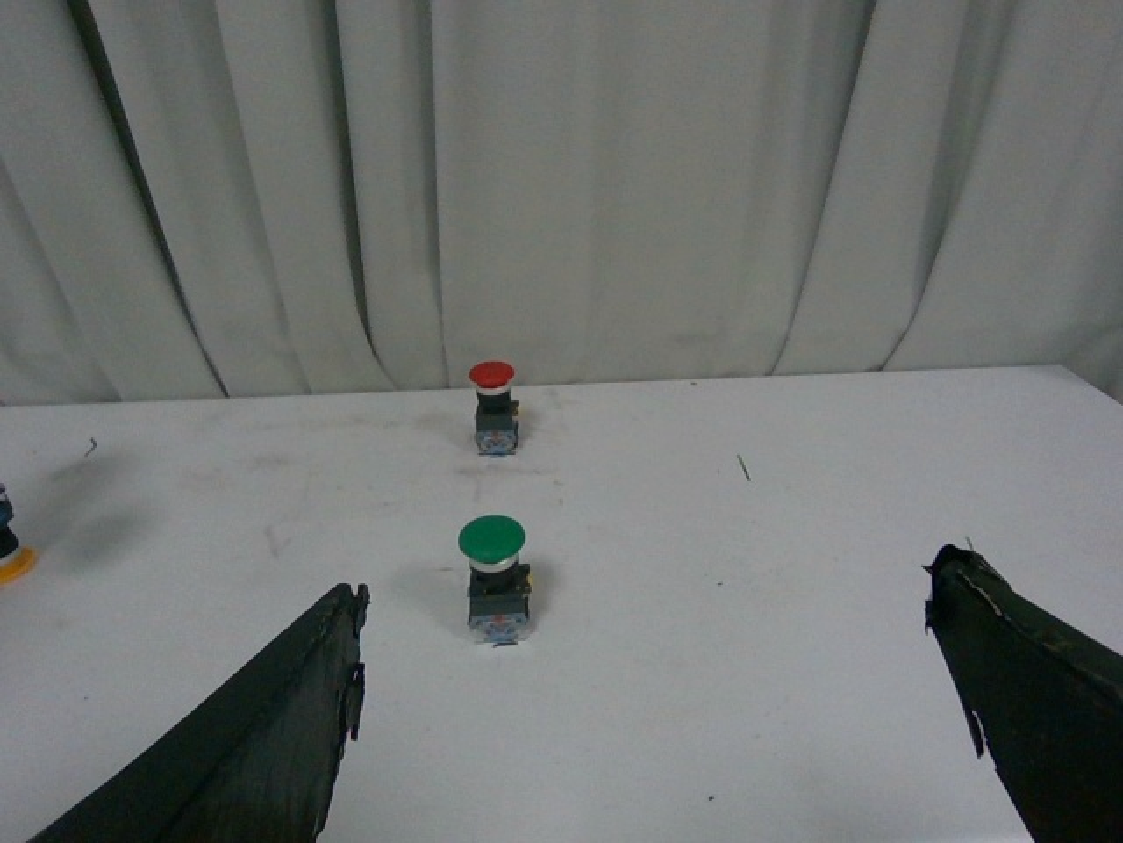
Find the distance between the red button at <493, 373> and the green button at <493, 540>. Reply in plain English.
Looks like 21.5cm.

How much is the width of the green button at <493, 540>? Reply in plain English.
About 3.5cm.

